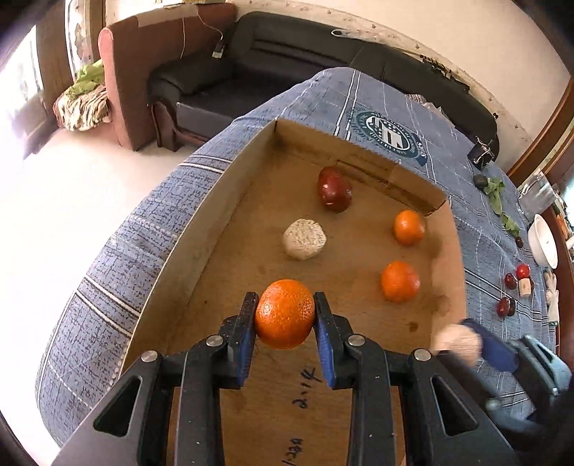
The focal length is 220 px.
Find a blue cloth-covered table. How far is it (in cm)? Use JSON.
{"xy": [394, 107], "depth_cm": 38.2}
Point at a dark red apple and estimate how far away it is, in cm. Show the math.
Location: (334, 189)
Opposite edges: (317, 189), (352, 189)
Size in the image = 352 - 317 = 35 px
Real size ≈ 2.9 cm
Depth = focal length · real size / size in the image = 220 · 2.9 / 35 = 18.2 cm
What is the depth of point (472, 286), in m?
0.190
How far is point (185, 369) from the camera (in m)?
0.061
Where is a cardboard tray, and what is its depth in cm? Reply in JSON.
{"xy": [215, 214], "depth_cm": 14.2}
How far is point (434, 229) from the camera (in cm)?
20.0
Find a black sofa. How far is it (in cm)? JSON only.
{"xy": [287, 53], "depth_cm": 94.0}
